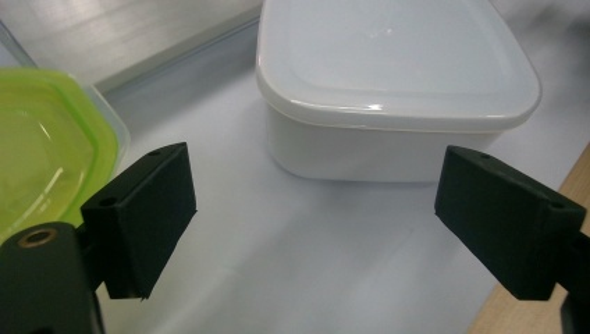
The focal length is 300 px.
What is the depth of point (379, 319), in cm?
13.7
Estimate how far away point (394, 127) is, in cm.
13.2
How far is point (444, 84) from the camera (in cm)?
13.9
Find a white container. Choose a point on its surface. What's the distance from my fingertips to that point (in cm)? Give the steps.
Where the fingertips would meet: at (322, 172), depth ≈ 11.2 cm
White container: at (376, 105), depth ≈ 12.8 cm
Ahead = object depth − fingertip depth = 12.8 − 11.2 = 1.6 cm
Right of the fingertips ≈ 2.5 cm
Down from the fingertips ≈ -2.8 cm
Total distance = √(ahead² + right² + down²) = √(1.6² + 2.5² + (-2.8)²) = 4.1 cm
